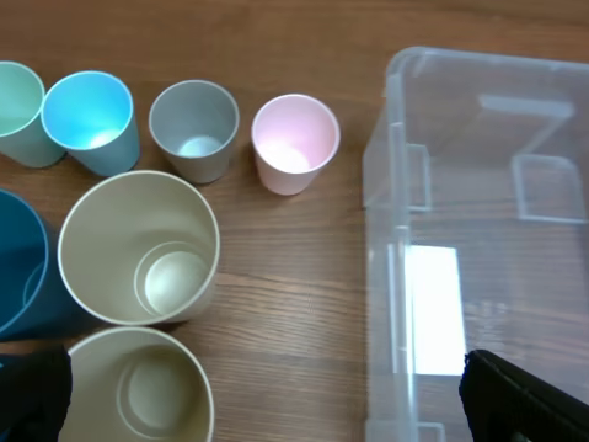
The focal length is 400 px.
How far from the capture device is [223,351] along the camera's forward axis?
369 millimetres

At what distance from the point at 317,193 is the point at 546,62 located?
8.99 inches

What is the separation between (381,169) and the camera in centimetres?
36.9

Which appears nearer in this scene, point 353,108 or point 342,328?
point 342,328

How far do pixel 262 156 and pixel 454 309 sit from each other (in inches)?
9.57

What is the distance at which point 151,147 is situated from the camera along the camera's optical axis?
1.380 ft

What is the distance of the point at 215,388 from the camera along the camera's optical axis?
358 mm

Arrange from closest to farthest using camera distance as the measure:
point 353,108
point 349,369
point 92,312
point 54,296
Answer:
point 92,312, point 54,296, point 349,369, point 353,108

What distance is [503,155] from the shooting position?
1.458ft

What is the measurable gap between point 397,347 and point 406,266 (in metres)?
0.053

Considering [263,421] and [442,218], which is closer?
[263,421]

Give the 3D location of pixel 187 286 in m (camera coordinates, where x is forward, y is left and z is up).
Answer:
(0.381, 0.104, -0.063)

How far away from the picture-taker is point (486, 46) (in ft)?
1.693

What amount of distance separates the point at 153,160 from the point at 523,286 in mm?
407

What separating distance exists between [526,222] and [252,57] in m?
0.359

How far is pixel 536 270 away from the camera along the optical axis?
1.408 ft

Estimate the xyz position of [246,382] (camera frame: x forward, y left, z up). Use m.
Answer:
(0.363, 0.044, -0.148)

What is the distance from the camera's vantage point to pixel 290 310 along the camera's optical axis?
0.388 metres

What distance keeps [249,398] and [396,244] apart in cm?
19.9

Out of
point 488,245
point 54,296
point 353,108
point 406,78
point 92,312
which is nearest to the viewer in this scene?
point 92,312

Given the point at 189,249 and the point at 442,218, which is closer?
the point at 189,249

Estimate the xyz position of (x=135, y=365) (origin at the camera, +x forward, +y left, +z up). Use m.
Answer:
(0.354, 0.145, -0.131)

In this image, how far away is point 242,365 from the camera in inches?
14.46
